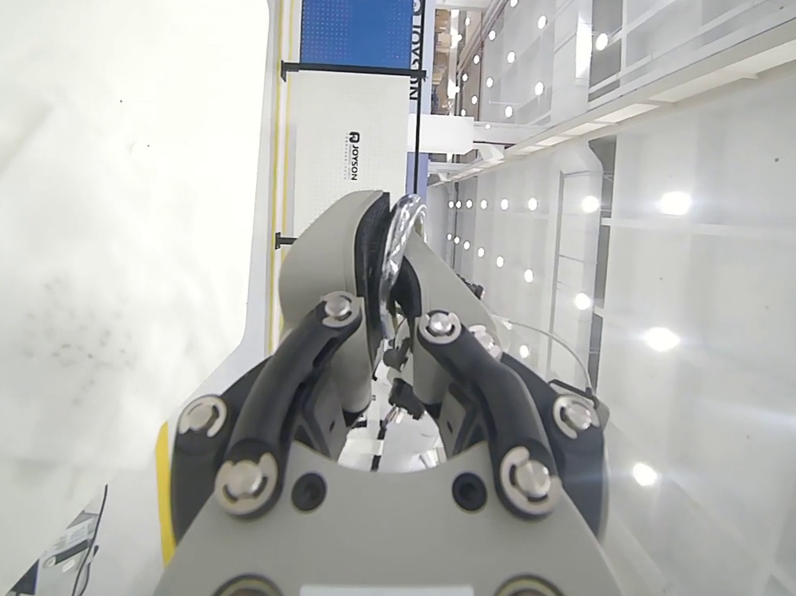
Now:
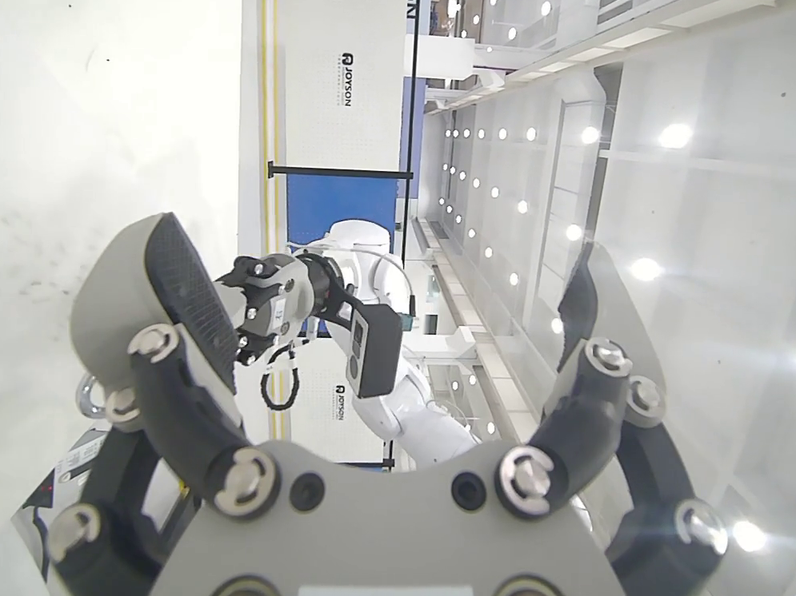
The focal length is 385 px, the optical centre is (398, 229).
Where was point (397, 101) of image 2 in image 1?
[401, 175]
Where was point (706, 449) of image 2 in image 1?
[743, 535]
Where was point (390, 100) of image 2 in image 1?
[395, 174]
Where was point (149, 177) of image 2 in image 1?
[173, 249]
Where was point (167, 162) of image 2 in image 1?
[190, 235]
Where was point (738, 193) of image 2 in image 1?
[745, 257]
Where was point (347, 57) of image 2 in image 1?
[354, 135]
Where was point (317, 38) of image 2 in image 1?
[326, 119]
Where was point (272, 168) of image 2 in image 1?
[279, 240]
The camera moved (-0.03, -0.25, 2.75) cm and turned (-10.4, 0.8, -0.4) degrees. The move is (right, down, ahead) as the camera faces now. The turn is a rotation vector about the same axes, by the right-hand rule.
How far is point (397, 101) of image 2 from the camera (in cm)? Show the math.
In image 1: (401, 175)
Lens distortion: small
Corrected for the turn = (401, 175) rotated by (10.4, -0.8, 0.4) degrees = (396, 101)
Shift in x = 396 - 397 = -1 px, too small to triangulate
Depth by eye ≈ 300.8 cm
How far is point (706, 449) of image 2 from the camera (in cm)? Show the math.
In image 1: (743, 535)
Lens distortion: too large to triangulate
Depth by eye ≈ 604.3 cm
